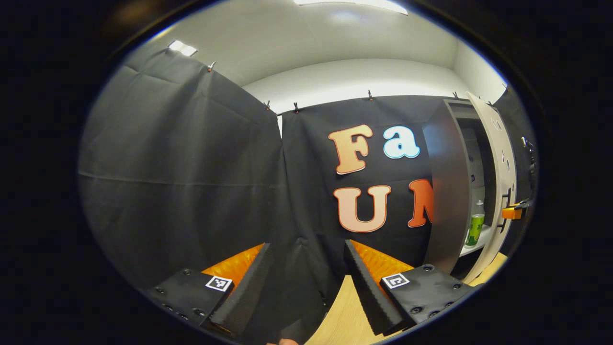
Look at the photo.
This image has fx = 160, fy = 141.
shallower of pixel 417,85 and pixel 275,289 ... pixel 275,289
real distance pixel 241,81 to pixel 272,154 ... 231.4cm
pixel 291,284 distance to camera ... 69.4cm
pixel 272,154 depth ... 88.3cm
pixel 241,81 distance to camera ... 208.8cm
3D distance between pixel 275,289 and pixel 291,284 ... 13.7cm
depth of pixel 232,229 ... 50.5cm
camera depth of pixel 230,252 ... 45.9cm
